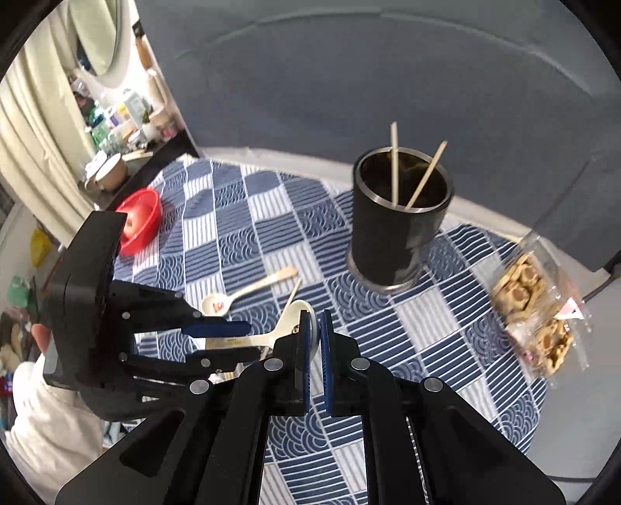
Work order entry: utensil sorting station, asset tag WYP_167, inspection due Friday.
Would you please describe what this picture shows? A wrist-level view shows black gripper jaws over a table with a patterned cloth, along with spoons, a dark container holding sticks, a bag of brown pieces and a red bowl, while another black robotic gripper reaches in from the left.
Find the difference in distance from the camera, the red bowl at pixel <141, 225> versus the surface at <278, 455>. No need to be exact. I'd say 17 cm.
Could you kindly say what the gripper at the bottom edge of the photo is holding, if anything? It does not appear to be holding anything, as its jaws look empty.
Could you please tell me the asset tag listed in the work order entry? WYP_167
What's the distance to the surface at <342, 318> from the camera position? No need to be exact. The depth is 31 cm.
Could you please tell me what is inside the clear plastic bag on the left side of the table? The clear plastic bag is actually on the right side, and it holds light brown, snack-like pieces.
